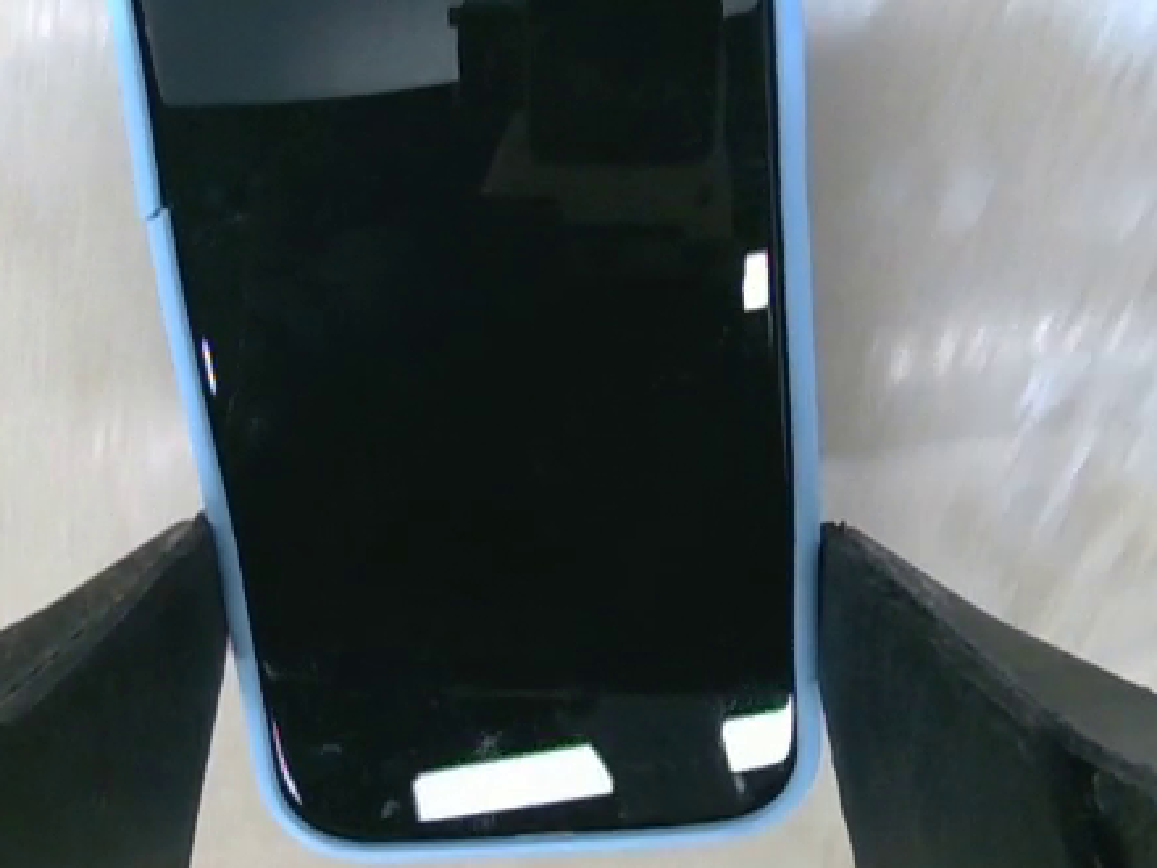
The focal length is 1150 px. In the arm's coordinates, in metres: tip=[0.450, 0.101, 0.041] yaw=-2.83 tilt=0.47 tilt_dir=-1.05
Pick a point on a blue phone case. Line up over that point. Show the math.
Blue phone case: pixel (564, 843)
Where the gripper would land: (519, 611)
Offset right in the picture ≈ 0.007 m
Offset up in the picture ≈ -0.026 m
Picture right, in the arm's axes = (cos(yaw), sin(yaw)) = (cos(-2.83), sin(-2.83)) = (-0.952, -0.307)
Picture up, in the arm's axes = (-sin(yaw), cos(yaw)) = (0.307, -0.952)
Move = offset right × picture right + offset up × picture up = 0.007 × (-0.952, -0.307) + (-0.026) × (0.307, -0.952) = (-0.015, 0.023) m
Target = tip + move = (0.450, 0.101) + (-0.015, 0.023) = (0.435, 0.124) m
Distance to move = √((-0.015)² + 0.023²) = 0.027 m
Lined up before the move (within 0.02 m)? 0.027 ≥ 0.02, so no
